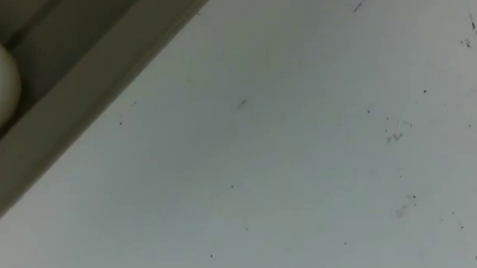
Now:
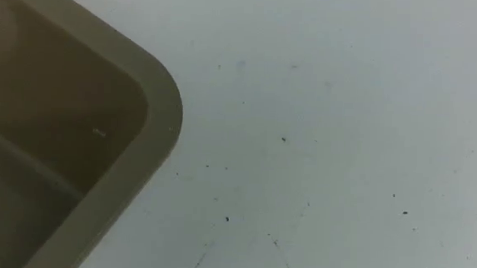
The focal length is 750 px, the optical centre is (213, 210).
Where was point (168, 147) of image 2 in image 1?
out of view
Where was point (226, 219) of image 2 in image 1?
out of view
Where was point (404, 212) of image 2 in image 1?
out of view
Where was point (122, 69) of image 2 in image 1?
out of view
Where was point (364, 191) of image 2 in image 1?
out of view
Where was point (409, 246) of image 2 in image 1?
out of view
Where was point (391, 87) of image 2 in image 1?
out of view
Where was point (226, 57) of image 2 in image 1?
out of view
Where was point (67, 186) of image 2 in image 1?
out of view
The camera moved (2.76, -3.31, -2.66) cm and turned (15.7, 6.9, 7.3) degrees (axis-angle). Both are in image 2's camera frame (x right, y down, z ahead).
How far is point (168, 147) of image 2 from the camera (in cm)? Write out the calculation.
Same point in image 1: out of view, so can't triangulate
Estimated depth ≈ 29.9 cm
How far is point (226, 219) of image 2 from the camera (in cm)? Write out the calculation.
Same point in image 1: out of view, so can't triangulate
Estimated depth ≈ 39.3 cm
